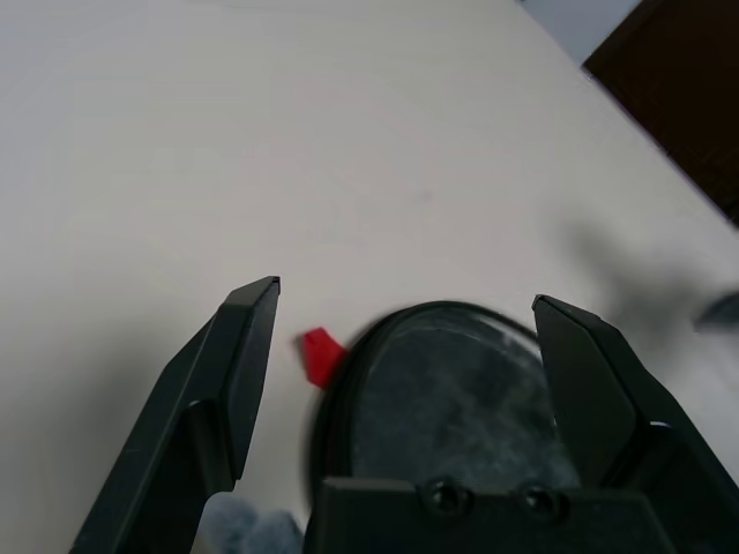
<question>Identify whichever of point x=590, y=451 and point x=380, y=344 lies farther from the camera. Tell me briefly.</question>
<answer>Of the two, point x=590, y=451 and point x=380, y=344, the farther is point x=380, y=344.</answer>
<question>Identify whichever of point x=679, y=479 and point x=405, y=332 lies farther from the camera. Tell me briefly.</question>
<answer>Of the two, point x=679, y=479 and point x=405, y=332, the farther is point x=405, y=332.</answer>
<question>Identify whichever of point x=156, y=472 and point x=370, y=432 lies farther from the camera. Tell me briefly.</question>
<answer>Of the two, point x=156, y=472 and point x=370, y=432, the farther is point x=370, y=432.</answer>
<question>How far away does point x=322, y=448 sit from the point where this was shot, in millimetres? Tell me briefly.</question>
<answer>Point x=322, y=448 is at a depth of 208 mm.</answer>
